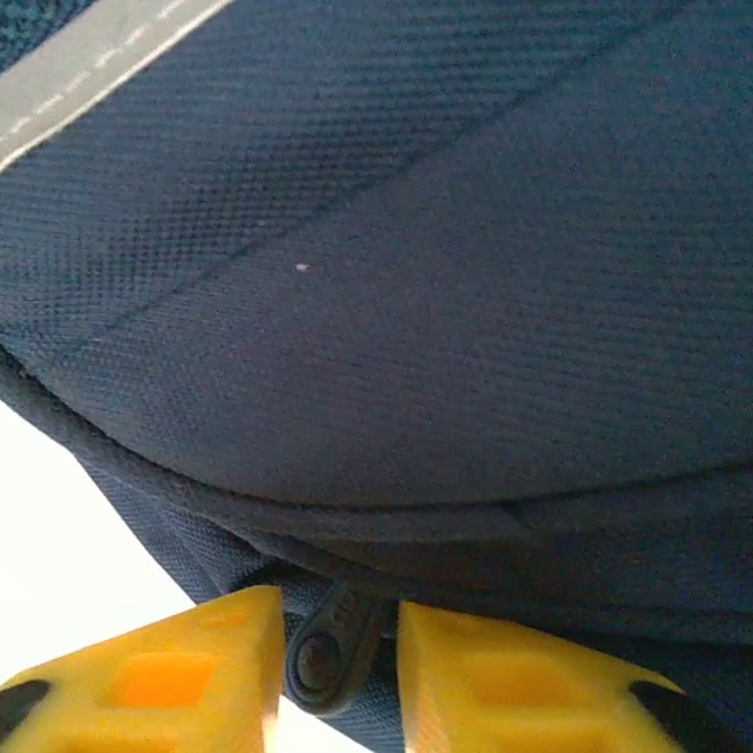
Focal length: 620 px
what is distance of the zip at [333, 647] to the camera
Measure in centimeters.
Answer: Looks like 8.3 centimeters.
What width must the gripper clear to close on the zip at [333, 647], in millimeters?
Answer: About 11 millimeters.
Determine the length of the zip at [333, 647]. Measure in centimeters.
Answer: close to 1.7 centimeters
